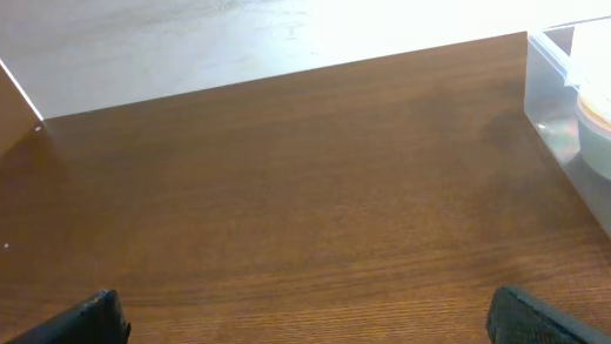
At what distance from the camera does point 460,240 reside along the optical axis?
0.957 feet

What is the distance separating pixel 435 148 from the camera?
1.262 ft

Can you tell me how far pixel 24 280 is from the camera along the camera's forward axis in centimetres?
36.0

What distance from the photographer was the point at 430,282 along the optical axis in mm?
268

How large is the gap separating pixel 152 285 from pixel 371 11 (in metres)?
0.457

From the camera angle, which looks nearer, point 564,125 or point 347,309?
point 347,309

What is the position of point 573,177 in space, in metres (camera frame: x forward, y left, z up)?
(0.302, -0.217, -0.005)

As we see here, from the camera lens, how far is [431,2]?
1.756 feet

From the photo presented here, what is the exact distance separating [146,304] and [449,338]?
23.0cm

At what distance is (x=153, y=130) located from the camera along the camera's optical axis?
55.1 centimetres

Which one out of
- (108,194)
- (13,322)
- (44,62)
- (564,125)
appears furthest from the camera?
(44,62)

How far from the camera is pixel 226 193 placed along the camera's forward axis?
40.0 centimetres

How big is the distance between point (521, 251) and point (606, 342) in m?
0.235

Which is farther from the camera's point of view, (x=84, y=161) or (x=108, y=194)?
(x=84, y=161)

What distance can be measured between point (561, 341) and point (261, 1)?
56.3cm

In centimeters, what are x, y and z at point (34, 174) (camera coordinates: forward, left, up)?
(52.4, 37.1, -0.3)

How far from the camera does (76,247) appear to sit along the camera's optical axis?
382 millimetres

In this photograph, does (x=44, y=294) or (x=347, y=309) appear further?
(x=44, y=294)

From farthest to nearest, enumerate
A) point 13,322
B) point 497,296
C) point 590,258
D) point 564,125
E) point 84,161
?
point 84,161 > point 13,322 > point 564,125 > point 590,258 > point 497,296

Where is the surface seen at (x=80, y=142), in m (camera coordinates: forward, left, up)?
(0.575, 0.338, 0.044)

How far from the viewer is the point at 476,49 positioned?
1.764 ft

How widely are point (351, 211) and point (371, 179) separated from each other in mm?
47

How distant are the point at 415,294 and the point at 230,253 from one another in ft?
0.517
